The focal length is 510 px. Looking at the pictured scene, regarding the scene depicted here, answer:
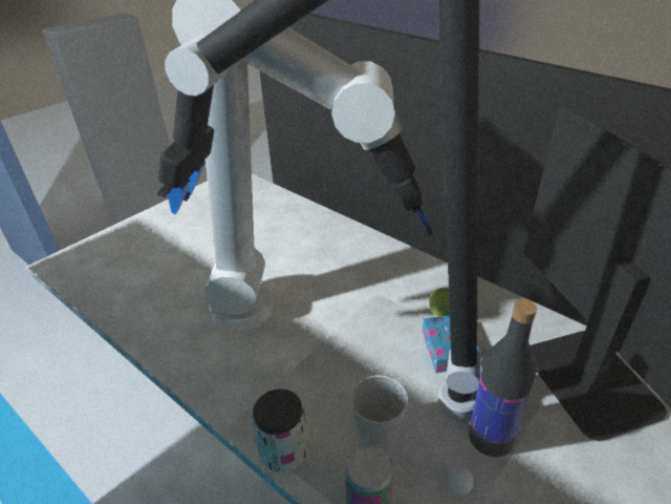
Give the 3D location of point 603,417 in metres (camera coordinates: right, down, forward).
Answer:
(0.465, 0.287, 0.855)

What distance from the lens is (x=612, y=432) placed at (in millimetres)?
832

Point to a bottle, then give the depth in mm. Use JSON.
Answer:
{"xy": [504, 385], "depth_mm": 713}

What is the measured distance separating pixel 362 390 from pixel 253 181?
2.981ft

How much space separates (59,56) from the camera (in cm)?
227.3

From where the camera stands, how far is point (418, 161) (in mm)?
1324

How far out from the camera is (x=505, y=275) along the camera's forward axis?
1.309 m

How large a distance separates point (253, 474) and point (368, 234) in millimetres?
1018

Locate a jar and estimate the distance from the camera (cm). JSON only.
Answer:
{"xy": [280, 429], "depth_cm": 74.9}

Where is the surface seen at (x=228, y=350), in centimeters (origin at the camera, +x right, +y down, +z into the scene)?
(-21.2, 19.5, 102.9)

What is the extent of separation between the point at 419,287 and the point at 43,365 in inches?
72.18

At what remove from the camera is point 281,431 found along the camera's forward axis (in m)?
0.751

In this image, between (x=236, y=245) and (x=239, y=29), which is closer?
(x=239, y=29)

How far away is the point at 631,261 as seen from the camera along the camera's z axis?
765 millimetres

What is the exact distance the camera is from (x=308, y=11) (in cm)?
55.1

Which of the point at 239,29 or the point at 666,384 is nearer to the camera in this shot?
the point at 239,29

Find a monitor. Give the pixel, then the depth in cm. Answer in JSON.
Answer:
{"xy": [667, 299], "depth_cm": 71.4}

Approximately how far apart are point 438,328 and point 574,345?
0.272 meters

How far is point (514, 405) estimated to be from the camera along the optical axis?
73.5 centimetres
